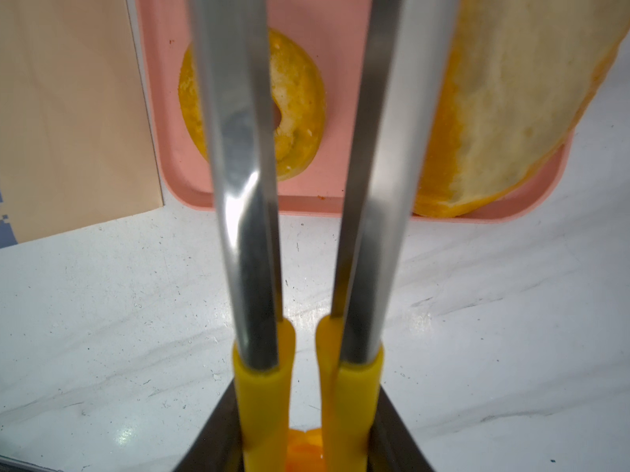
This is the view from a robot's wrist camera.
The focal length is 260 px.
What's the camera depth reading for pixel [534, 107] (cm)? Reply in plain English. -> About 11.2 cm from the camera.
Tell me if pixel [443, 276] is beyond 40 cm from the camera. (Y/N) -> N
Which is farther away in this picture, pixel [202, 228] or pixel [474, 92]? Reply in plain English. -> Pixel [202, 228] is further.
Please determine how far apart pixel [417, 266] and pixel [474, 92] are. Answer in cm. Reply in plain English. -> roughly 11.6 cm
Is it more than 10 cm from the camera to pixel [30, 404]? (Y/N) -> Y
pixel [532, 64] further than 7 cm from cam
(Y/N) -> Y
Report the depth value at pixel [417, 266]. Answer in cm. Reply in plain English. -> 19.7 cm.
